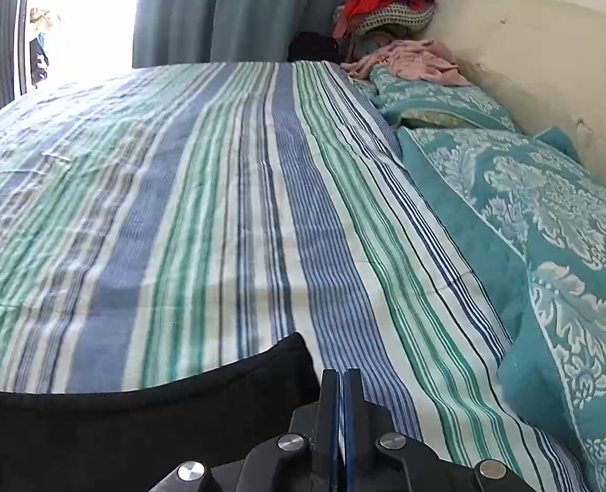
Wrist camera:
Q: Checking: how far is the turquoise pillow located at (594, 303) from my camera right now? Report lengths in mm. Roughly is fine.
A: Maybe 174 mm.
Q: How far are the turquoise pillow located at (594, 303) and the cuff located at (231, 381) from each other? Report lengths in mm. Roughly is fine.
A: It's about 280 mm.
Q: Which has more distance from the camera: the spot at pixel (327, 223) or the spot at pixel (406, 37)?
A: The spot at pixel (406, 37), I'd say.
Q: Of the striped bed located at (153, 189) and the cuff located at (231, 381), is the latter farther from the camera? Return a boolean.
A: false
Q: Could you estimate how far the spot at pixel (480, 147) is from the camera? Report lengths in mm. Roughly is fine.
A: 410 mm.
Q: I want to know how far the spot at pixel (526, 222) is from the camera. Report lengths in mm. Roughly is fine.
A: It's about 262 mm away.
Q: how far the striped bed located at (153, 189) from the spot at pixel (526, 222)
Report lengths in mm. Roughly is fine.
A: Best guess: 444 mm.
